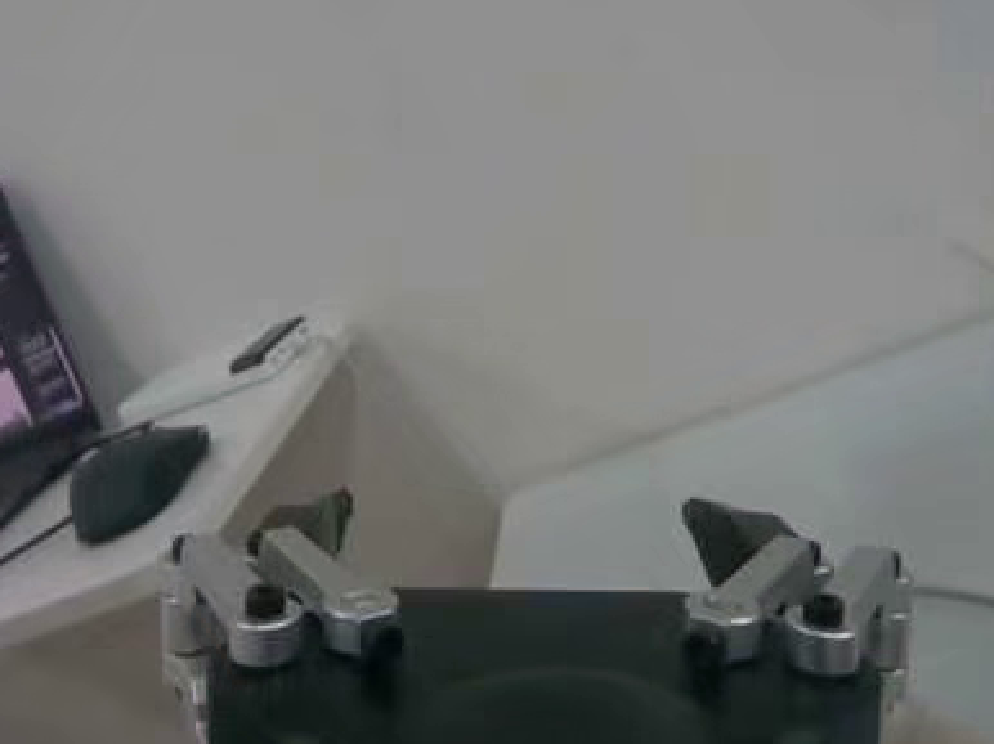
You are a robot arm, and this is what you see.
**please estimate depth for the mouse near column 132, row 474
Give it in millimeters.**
491 millimeters

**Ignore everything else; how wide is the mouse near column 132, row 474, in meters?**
0.088 meters

